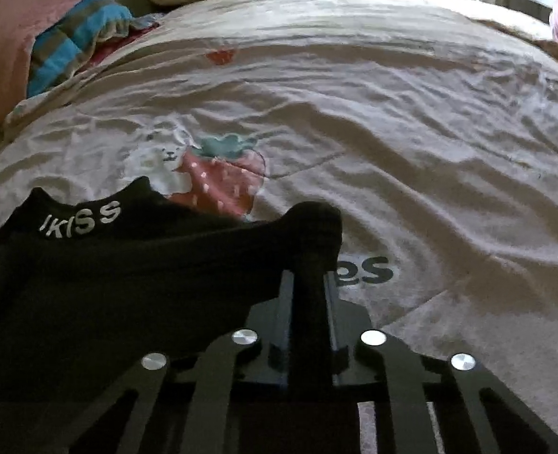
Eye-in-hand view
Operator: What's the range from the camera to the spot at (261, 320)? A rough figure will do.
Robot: Roughly 9cm.
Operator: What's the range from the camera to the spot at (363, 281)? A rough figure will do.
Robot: Roughly 15cm.
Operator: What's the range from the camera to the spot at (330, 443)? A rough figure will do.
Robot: Roughly 9cm.
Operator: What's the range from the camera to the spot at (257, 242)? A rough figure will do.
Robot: Roughly 15cm.
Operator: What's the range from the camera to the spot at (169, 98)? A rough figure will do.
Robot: Roughly 32cm.
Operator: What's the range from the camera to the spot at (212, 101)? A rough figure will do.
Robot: Roughly 29cm.
